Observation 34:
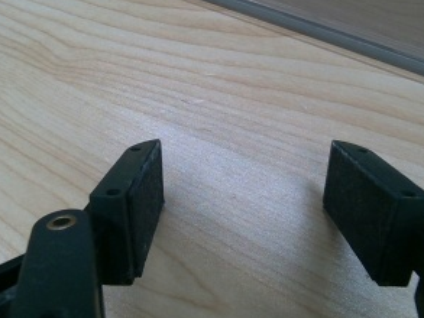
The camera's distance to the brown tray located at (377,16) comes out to 0.148 metres.
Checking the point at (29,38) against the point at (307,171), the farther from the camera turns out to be the point at (29,38).
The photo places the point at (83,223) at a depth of 0.064 metres.
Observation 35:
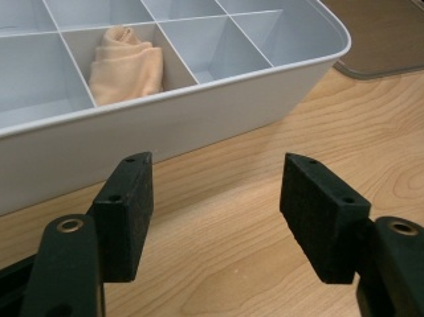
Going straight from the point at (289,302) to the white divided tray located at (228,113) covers 0.122 metres.
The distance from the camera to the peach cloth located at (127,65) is 0.169 metres.
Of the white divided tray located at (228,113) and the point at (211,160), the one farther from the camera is the point at (211,160).
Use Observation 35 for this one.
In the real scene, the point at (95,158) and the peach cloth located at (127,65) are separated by 0.062 metres, point to point.
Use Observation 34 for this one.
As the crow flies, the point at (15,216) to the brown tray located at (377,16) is 0.176 metres.
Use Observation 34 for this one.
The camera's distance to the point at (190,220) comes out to 0.104 metres.
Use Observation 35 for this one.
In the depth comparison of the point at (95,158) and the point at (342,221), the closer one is the point at (342,221).
